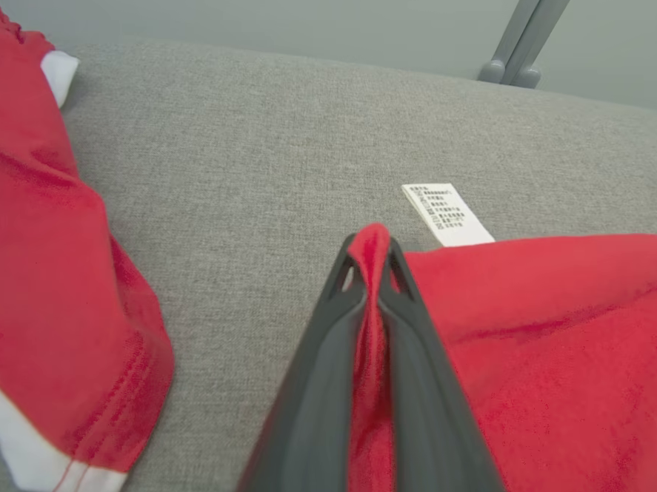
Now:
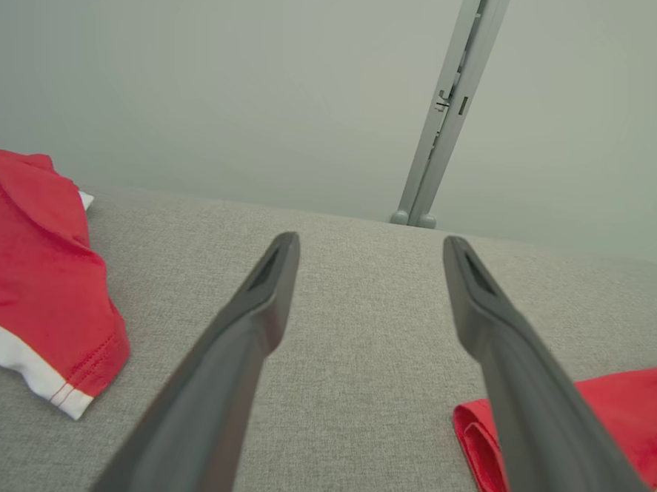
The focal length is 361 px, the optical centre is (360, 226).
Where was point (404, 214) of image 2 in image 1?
[500, 65]
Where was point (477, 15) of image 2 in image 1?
out of view
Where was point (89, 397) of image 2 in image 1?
[119, 475]
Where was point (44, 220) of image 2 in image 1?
out of view
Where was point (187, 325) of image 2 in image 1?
[260, 300]
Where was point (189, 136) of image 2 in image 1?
out of view
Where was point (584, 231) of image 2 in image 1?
out of view
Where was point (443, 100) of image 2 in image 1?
out of view
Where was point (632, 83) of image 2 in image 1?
out of view
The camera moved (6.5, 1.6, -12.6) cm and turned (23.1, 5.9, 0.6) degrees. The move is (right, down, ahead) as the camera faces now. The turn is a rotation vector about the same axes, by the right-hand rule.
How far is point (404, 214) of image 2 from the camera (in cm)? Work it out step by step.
In image 1: (500, 65)
Lens distortion: small
Corrected for the turn = (500, 65) rotated by (-23.1, -5.9, -0.6) degrees = (448, 221)
Parallax in x = 448 − 404 = 44 px
Pixels from centre = 448 − 360 = 88 px
Depth = (focal length × move right − pixels from centre × move ahead) / parallax = (361 × 6.5 − 88 × (-12.6)) / 44 = (2346.5 − (-1108.8)) / 44 = 3455.3 / 44 = 78.5 cm
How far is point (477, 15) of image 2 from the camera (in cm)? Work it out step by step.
In image 1: out of view, so can't triangulate
Estimated depth ≈ 60.3 cm
